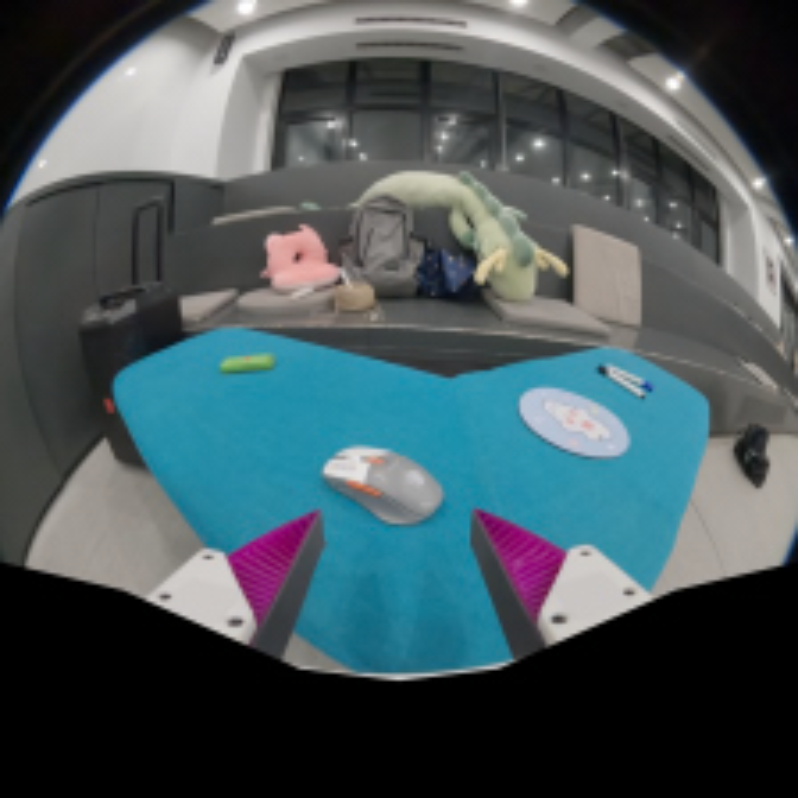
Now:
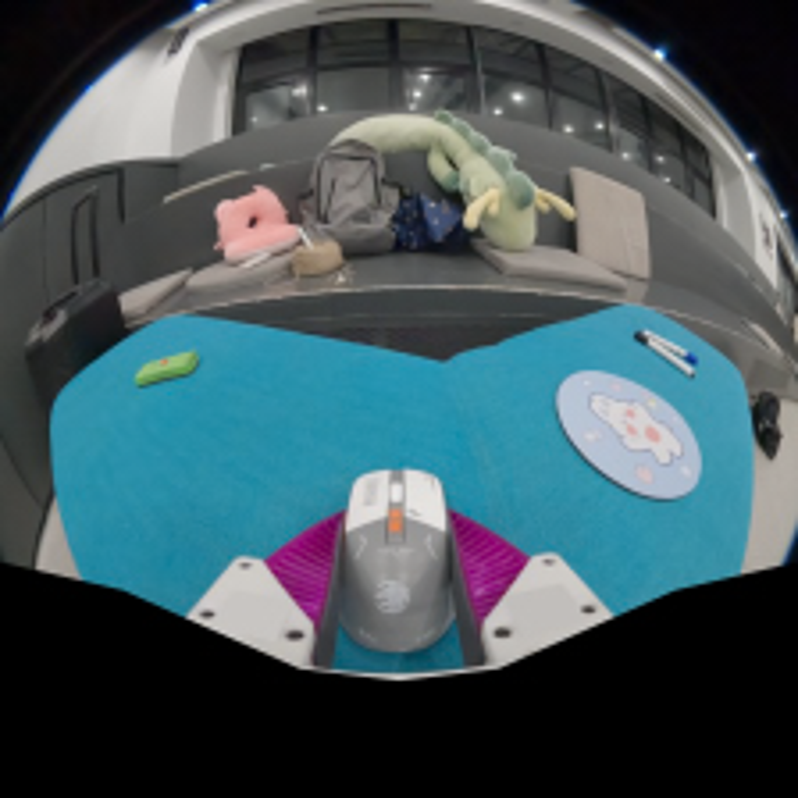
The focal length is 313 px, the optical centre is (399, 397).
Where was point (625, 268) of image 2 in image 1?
[616, 317]
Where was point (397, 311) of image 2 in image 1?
[417, 346]
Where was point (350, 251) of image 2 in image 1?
[381, 293]
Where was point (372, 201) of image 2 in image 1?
[401, 252]
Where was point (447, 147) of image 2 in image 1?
[466, 208]
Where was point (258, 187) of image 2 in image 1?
[303, 226]
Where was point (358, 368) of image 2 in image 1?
[393, 377]
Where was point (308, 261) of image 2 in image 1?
[347, 299]
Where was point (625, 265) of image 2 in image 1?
[616, 314]
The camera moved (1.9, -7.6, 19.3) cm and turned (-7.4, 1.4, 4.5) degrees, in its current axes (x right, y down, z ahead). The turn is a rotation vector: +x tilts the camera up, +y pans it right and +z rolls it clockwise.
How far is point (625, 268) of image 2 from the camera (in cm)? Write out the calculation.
Same point in image 1: (616, 317)
Lens distortion: too large to triangulate
Depth ≈ 105.2 cm
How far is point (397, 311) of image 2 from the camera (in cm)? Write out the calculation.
Same point in image 1: (417, 346)
Lens distortion: small
Corrected for the turn = (417, 346) rotated by (7.4, -1.4, -4.5) degrees = (404, 302)
Parallax in y = 302 − 311 = -9 px, too small to triangulate
Depth ≈ 68.0 cm
